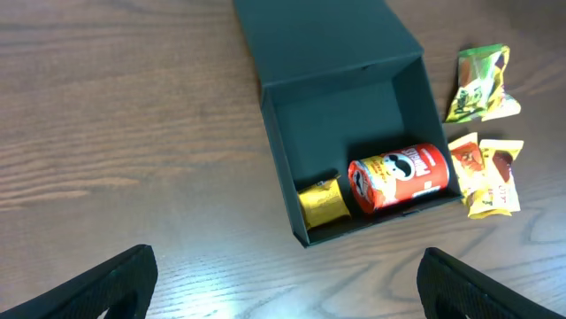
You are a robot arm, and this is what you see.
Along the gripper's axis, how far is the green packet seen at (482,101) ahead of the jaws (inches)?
12.8 inches

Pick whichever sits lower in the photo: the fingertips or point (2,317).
Point (2,317)

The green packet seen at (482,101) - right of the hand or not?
Yep

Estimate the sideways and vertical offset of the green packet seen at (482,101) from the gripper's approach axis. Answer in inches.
10.9 inches right; 1.2 inches down

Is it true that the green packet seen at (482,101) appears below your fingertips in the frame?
Nope

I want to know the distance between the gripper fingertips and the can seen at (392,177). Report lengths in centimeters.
27.1 centimeters

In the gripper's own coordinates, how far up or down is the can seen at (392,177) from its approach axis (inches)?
3.7 inches down

